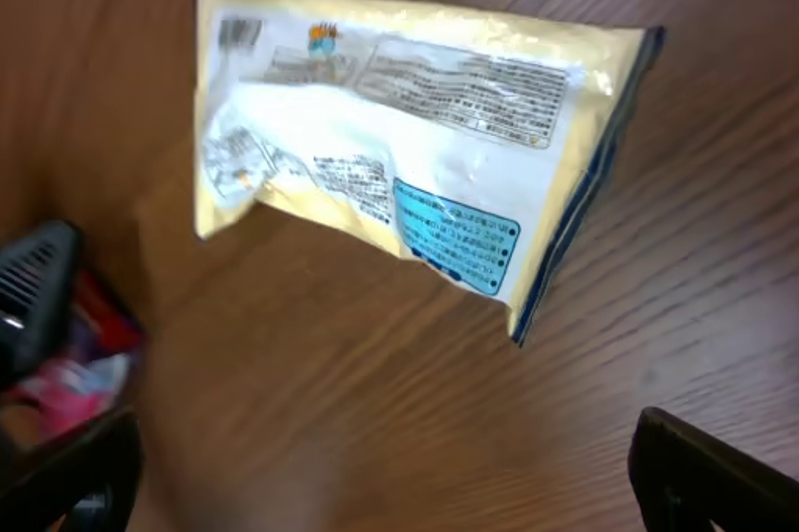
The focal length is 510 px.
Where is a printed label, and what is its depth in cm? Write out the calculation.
Location: (462, 237)
Opposite edges: (397, 221), (507, 260)
Span in pixels = √((507 − 397)² + (260 − 221)²) = 117 px
Physical span ≈ 5.2 cm
Distance from the camera = focal length × physical span ÷ span in pixels = 510 × 5.2 ÷ 117 = 22.7 cm
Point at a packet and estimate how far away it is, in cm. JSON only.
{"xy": [414, 120], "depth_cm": 21.5}
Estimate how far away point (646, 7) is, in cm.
19.8
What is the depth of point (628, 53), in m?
0.205
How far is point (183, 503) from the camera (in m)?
0.470
